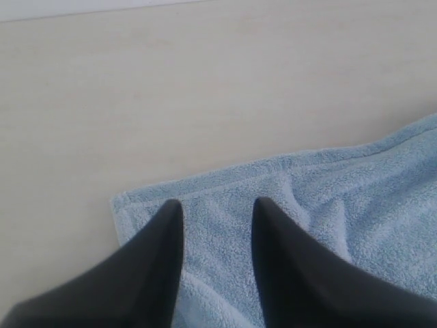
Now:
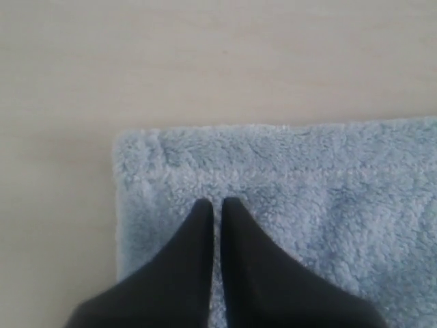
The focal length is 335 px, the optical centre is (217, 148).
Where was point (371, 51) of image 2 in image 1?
[264, 111]
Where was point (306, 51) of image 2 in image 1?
[239, 114]
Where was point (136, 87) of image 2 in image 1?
[177, 135]
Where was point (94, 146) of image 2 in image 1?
[164, 155]
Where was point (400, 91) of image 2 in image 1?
[276, 122]
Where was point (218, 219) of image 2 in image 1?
on the gripper
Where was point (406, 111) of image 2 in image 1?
[279, 129]
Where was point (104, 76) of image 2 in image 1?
[165, 133]
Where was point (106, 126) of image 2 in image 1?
[167, 148]
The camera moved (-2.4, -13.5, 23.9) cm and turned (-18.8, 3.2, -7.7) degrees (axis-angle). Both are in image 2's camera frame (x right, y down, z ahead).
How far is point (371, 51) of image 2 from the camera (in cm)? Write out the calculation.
Same point in image 1: (264, 111)
Lens distortion: small
Without the rotation = (264, 111) rotated by (18.8, -3.2, 7.7) degrees = (261, -2)
Parallax in x = 261 - 371 = -110 px
Pixels from centre = 261 - 217 = 44 px
Depth = (focal length * move right - pixels from centre * move ahead) / parallax = (335 * (-2.4) - 44 * 23.9) / (-110) = (-804 - 1051.6) / (-110) = -1855.6 / (-110) = 16.9 cm
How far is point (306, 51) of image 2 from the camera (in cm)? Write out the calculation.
Same point in image 1: (239, 114)
Lens distortion: small
Without the rotation = (239, 114) rotated by (18.8, -3.2, 7.7) degrees = (234, -2)
Parallax in x = 234 - 306 = -72 px
Pixels from centre = 234 - 217 = 17 px
Depth = (focal length * move right - pixels from centre * move ahead) / parallax = (335 * (-2.4) - 17 * 23.9) / (-72) = (-804 - 406.3) / (-72) = -1210.3 / (-72) = 16.8 cm
